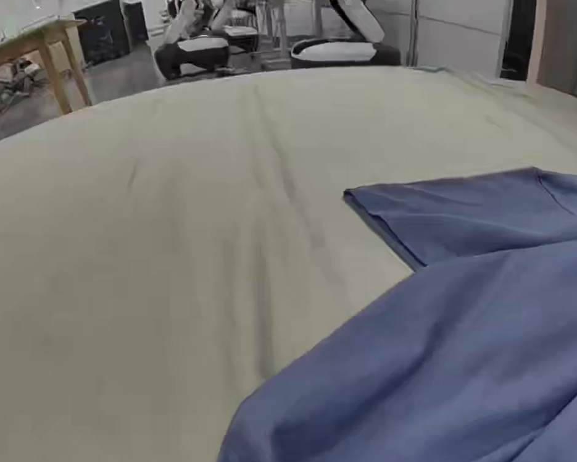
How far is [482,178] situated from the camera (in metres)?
0.293

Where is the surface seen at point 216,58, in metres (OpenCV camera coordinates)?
(-0.646, -1.691, 3.154)

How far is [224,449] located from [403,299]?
95mm

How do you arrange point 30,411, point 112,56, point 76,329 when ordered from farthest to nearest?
point 112,56, point 76,329, point 30,411

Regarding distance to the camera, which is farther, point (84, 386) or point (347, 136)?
point (347, 136)

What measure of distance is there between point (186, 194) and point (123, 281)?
102 mm

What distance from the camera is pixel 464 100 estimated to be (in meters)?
0.568

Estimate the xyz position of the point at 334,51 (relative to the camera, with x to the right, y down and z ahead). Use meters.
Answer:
(0.300, -1.163, 2.102)

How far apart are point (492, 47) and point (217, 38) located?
2.417 metres

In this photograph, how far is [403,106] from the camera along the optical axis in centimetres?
48.8

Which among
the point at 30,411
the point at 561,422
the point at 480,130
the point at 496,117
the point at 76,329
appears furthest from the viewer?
the point at 496,117

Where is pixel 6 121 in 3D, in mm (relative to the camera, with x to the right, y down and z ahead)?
(-3869, -1827, 3845)

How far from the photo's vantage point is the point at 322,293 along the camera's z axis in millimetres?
179

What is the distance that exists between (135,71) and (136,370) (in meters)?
5.391

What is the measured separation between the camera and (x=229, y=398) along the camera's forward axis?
13.0cm

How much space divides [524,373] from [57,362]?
0.724ft

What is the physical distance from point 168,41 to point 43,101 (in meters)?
2.743

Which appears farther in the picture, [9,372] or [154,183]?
[154,183]

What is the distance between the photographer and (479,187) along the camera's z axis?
0.278 meters

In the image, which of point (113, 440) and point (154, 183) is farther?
point (154, 183)

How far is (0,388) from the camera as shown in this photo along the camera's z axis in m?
0.129

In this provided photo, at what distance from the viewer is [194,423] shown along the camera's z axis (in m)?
0.120

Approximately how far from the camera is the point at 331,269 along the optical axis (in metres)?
0.195
